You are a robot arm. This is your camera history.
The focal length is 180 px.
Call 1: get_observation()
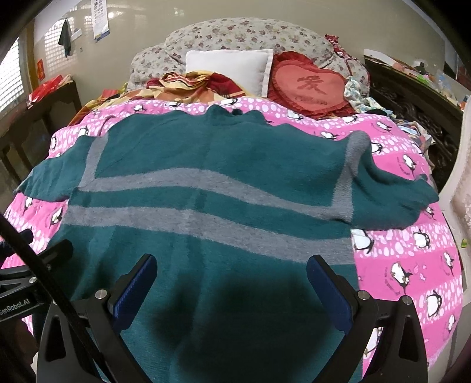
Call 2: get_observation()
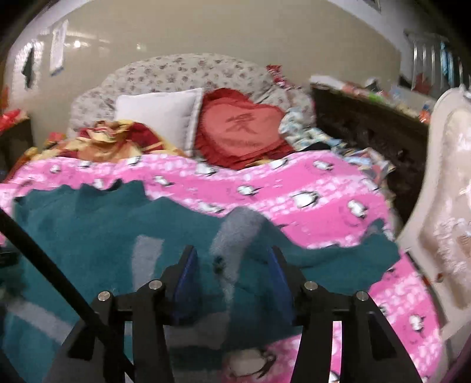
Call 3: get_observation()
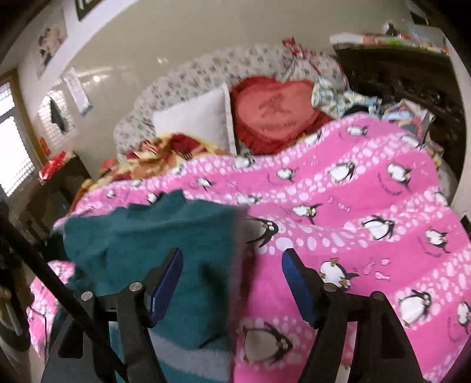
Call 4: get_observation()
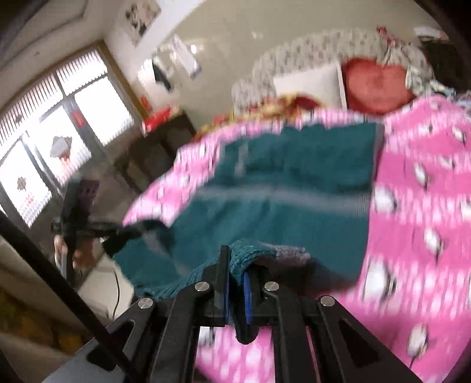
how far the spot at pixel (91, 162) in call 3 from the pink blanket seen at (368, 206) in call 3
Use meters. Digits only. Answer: 2.105
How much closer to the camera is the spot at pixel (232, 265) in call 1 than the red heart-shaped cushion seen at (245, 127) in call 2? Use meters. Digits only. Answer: 0.459
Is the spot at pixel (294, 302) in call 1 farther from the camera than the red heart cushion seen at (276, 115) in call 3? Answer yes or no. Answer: No.
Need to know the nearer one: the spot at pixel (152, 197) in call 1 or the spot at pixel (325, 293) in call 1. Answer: spot at pixel (325, 293) in call 1
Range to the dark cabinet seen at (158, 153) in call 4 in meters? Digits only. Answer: 2.552
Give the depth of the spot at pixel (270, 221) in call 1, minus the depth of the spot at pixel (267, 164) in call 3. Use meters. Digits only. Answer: -0.224
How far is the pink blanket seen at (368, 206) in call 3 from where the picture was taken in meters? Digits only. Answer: 0.221
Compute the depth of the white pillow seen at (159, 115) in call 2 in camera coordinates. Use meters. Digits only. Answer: 0.613
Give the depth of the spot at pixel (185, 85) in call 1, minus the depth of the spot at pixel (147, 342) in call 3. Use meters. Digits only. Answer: 0.551
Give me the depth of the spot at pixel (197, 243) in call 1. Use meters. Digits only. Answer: 0.184
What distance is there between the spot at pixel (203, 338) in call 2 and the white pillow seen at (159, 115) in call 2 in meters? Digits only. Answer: 0.724
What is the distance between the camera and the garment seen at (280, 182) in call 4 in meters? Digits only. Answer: 0.332
